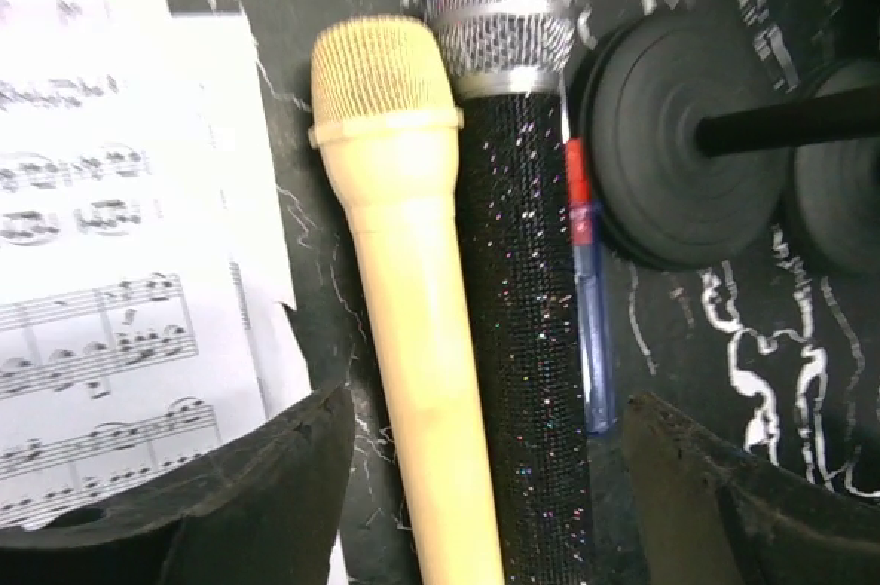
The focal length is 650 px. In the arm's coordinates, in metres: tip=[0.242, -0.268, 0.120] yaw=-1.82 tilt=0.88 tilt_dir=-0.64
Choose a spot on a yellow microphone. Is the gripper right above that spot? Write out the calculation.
Yellow microphone: at (384, 106)
Where the gripper would land: (397, 359)
Gap right in the image ≈ -0.008 m
Gap up in the image ≈ 0.080 m
Image right, in the arm's axes = (cos(yaw), sin(yaw)) = (cos(-1.82), sin(-1.82)) = (-0.247, -0.969)
Image up, in the arm's axes = (-sin(yaw), cos(yaw)) = (0.969, -0.247)
Move = gap right × image right + gap up × image up = -0.008 × (-0.247, -0.969) + 0.080 × (0.969, -0.247) = (0.079, -0.012) m
Target = tip + move = (0.242, -0.268) + (0.079, -0.012) = (0.321, -0.280) m
Distance to move = √(0.079² + (-0.012)²) = 0.080 m
Lined up (within 0.02 m)? 0.080 ≥ 0.02, so no
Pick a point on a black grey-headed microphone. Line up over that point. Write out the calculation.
Black grey-headed microphone: at (497, 14)
Where the gripper would land: (397, 359)
Gap right in the image ≈ 0.029 m
Gap up in the image ≈ 0.113 m
Image right, in the arm's axes = (cos(yaw), sin(yaw)) = (cos(-1.82), sin(-1.82)) = (-0.247, -0.969)
Image up, in the arm's axes = (-sin(yaw), cos(yaw)) = (0.969, -0.247)
Move = gap right × image right + gap up × image up = 0.029 × (-0.247, -0.969) + 0.113 × (0.969, -0.247) = (0.102, -0.056) m
Target = tip + move = (0.242, -0.268) + (0.102, -0.056) = (0.344, -0.324) m
Distance to move = √(0.102² + (-0.056)²) = 0.116 m
Already lined up (within 0.02 m)? 0.116 ≥ 0.02, so no
